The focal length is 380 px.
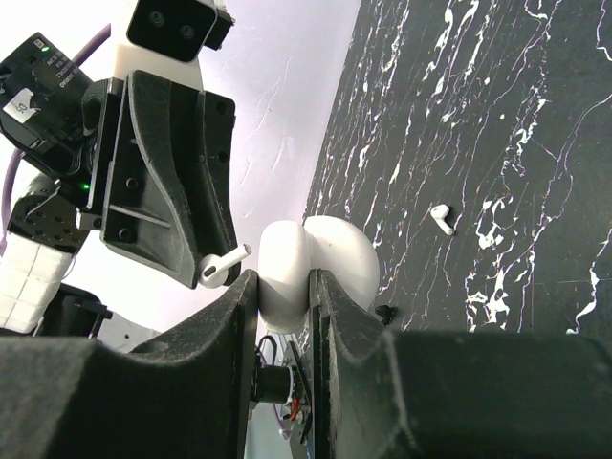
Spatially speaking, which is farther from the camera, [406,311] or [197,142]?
[406,311]

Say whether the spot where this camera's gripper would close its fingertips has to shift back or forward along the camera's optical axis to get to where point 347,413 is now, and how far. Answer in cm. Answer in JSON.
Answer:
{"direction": "back", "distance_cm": 8.9}

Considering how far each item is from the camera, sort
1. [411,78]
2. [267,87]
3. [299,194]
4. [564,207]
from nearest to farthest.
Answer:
[564,207], [411,78], [267,87], [299,194]

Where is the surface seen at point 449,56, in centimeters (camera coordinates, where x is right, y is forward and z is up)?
(15.3, 40.0, 18.9)

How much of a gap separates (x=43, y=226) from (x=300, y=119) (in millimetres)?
610

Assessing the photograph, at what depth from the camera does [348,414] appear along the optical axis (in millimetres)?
60

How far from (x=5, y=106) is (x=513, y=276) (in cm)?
35.6

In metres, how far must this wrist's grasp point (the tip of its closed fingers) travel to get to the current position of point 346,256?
0.025

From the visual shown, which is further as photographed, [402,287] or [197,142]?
[402,287]

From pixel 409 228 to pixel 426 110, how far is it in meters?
0.136

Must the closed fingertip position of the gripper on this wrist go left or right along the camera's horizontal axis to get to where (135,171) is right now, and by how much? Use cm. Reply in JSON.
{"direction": "left", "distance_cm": 8.8}

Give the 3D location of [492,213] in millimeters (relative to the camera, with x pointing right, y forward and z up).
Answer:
(146, 293, 15)

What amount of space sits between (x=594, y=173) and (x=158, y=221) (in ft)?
0.832

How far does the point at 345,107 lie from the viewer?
0.714 meters

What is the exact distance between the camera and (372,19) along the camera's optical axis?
674mm

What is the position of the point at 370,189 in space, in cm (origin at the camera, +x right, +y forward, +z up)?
(8.9, 52.8, 6.1)

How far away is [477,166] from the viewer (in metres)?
0.322

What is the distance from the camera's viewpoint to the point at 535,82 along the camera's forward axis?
27.9 cm

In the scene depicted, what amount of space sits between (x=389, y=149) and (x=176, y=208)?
0.365 metres

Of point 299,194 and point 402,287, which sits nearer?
point 402,287

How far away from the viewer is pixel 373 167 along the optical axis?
0.532 m

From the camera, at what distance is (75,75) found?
0.250 metres

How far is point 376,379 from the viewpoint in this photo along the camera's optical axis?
43mm

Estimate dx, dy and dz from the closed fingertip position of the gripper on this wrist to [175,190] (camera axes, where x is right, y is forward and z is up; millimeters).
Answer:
(-59, 42, 38)

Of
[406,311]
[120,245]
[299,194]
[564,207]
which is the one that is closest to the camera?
[120,245]

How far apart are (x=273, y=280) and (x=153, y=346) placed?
0.068 meters

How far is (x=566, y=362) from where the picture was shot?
0.033 meters
